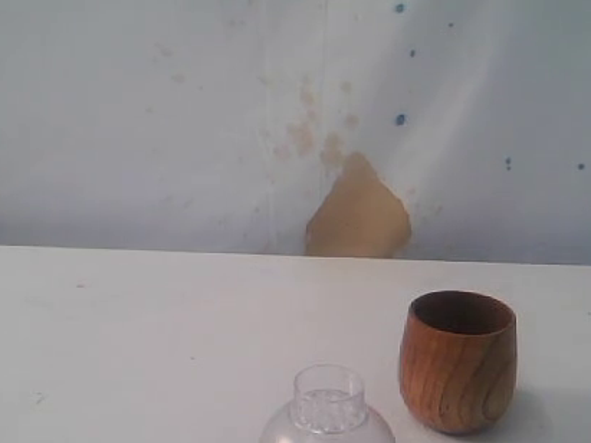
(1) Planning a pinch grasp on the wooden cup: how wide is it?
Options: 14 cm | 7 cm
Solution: 7 cm
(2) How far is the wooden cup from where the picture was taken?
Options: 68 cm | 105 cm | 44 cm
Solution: 44 cm
